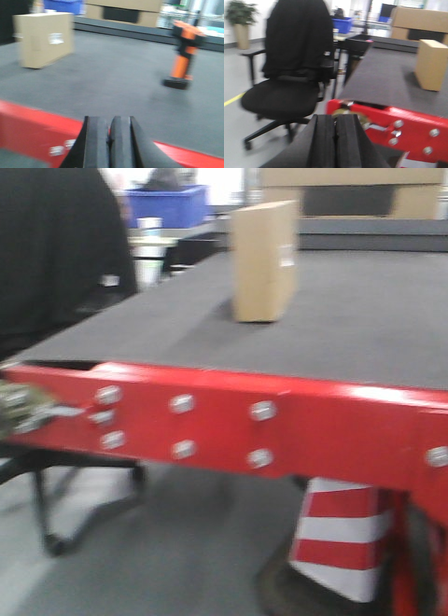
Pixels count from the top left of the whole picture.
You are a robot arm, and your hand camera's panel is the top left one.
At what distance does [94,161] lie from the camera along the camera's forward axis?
79mm

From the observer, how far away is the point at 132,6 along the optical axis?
3.896 ft

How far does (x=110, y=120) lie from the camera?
382 mm

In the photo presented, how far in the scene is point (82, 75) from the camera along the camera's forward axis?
577 mm

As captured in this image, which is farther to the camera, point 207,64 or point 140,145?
point 207,64

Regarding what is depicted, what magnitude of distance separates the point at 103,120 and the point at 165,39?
1.02 m

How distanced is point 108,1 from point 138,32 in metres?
0.33

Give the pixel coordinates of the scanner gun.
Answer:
(183, 54)

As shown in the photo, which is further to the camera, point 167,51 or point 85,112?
point 167,51

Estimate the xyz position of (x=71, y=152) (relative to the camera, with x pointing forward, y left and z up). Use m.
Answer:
(0.085, 0.018, -0.030)

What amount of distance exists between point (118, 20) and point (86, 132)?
1230mm

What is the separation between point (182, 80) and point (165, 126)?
0.21 meters

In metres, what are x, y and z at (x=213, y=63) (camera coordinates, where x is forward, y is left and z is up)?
(0.832, -0.438, 0.087)

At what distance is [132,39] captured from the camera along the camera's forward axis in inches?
43.49

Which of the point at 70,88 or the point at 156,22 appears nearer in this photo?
the point at 70,88

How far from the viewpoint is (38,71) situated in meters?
0.57

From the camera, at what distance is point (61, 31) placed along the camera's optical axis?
674 millimetres

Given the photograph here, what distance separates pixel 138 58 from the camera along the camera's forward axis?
794mm
